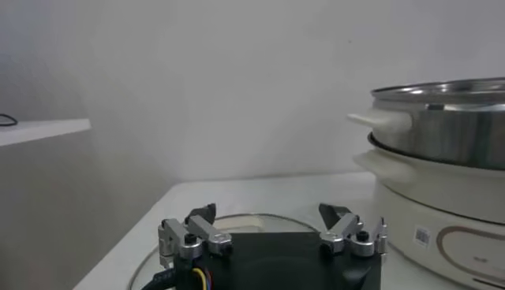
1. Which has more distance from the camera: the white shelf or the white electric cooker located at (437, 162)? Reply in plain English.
the white shelf
